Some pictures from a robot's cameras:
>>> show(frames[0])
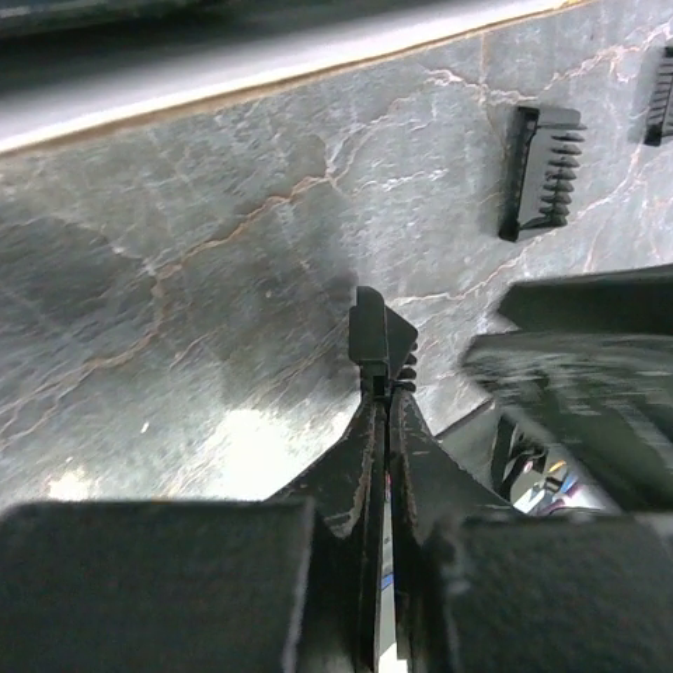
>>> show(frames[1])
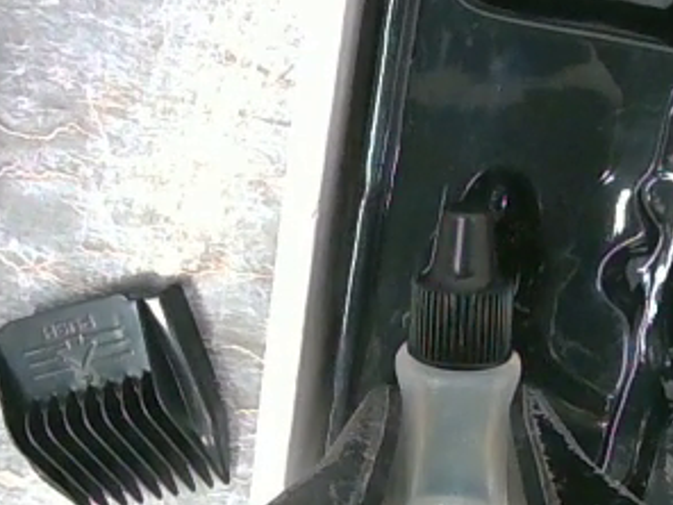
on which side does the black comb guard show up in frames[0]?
right
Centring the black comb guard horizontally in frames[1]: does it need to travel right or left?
right
